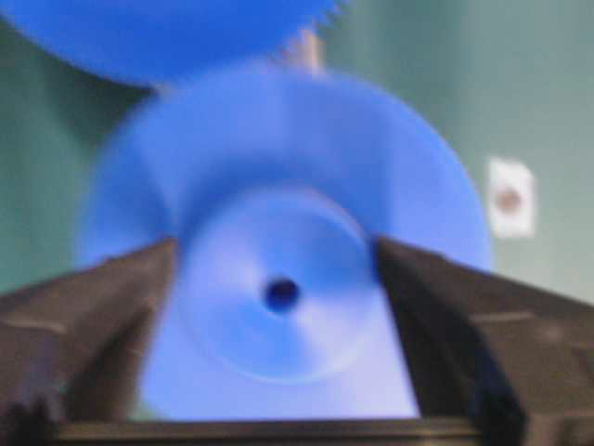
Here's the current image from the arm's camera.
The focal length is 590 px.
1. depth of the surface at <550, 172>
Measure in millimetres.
264
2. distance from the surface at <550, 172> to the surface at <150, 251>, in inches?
7.7
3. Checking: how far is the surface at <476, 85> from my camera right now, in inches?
10.0
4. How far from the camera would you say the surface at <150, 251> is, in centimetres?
14.6
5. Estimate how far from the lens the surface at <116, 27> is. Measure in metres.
0.213
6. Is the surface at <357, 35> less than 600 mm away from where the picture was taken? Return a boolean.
true
